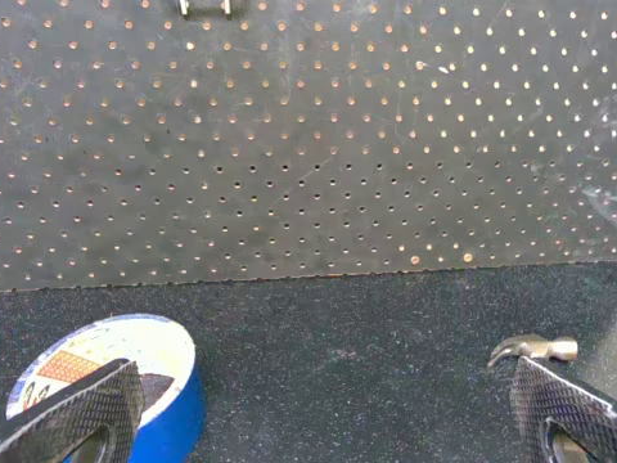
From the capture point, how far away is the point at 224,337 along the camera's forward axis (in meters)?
0.324

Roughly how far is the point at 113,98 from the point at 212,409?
0.746ft

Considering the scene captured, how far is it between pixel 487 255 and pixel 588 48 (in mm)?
187

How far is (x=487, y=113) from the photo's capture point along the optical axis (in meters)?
0.330

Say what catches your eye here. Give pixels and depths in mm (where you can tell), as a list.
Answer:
- hammer (534,347)
- blue tape roll (180,418): 227 mm

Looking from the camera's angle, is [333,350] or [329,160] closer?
[333,350]

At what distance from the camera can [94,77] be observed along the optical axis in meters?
0.303

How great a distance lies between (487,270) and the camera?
39.5cm

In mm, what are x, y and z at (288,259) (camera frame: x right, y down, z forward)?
(-17, 25, 379)

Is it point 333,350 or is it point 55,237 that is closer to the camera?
point 333,350

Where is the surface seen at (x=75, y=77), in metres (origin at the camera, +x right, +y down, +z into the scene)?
(-0.163, -0.108, 0.303)

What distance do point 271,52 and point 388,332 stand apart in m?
0.225

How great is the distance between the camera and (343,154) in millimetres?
338

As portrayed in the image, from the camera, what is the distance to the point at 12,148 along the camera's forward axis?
322 mm

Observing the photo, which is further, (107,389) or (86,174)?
(86,174)

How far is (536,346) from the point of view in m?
0.292

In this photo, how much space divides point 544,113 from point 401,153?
0.120 metres

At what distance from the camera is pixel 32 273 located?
37.0 cm
